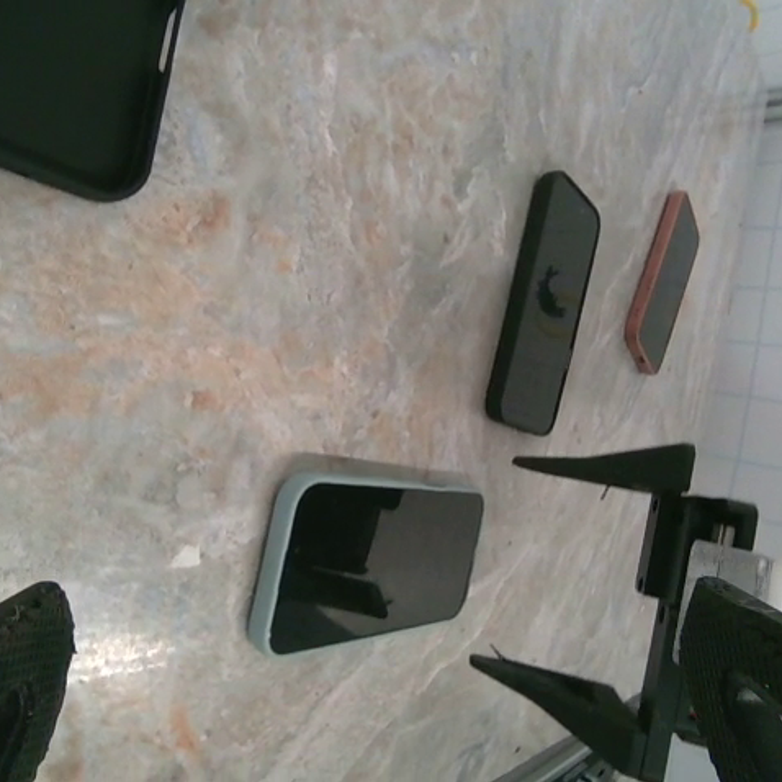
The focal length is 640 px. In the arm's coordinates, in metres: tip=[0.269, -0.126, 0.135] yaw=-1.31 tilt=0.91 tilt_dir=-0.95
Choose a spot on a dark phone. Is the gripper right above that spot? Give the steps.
Dark phone: at (560, 236)
Spot straight below the gripper: (22, 460)
Gap right in the picture ≈ 0.301 m
Gap up in the picture ≈ 0.069 m
Picture right, in the arm's axes = (cos(yaw), sin(yaw)) = (cos(-1.31), sin(-1.31)) = (0.258, -0.966)
Picture up, in the arm's axes = (-sin(yaw), cos(yaw)) = (0.966, 0.258)
Move = gap right × picture right + gap up × picture up = 0.301 × (0.258, -0.966) + 0.069 × (0.966, 0.258) = (0.144, -0.273) m
New position = tip + move = (0.269, -0.126) + (0.144, -0.273) = (0.413, -0.399) m
Length of the move = √(0.144² + (-0.273)²) = 0.309 m
Lined up (within 0.02 m)? 0.309 ≥ 0.02, so no
